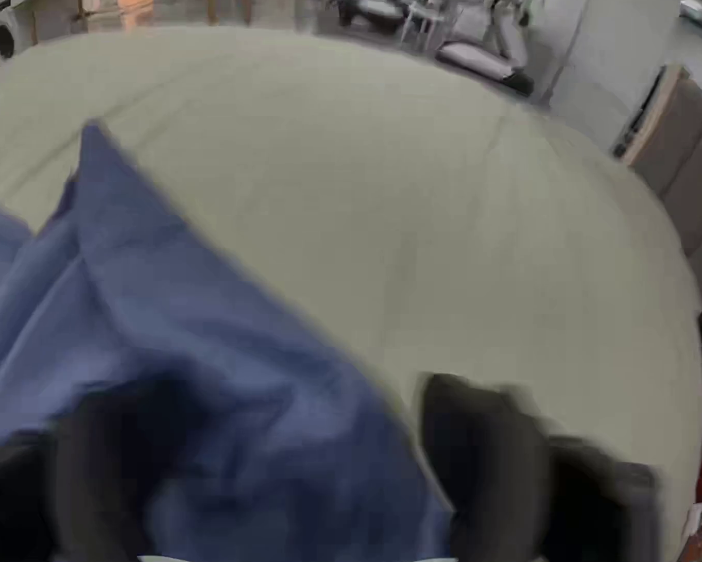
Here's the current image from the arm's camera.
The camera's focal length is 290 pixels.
the spot at pixel (x=255, y=46) vs the spot at pixel (x=123, y=94) closest ... the spot at pixel (x=123, y=94)
farthest of the spot at pixel (x=490, y=220) and the spot at pixel (x=382, y=88) ... the spot at pixel (x=382, y=88)
the spot at pixel (x=301, y=72) range from camera ... 0.298 metres
distance from camera to the spot at pixel (x=532, y=129) ... 0.387 metres
distance from camera to the spot at pixel (x=291, y=124) ... 0.220 metres
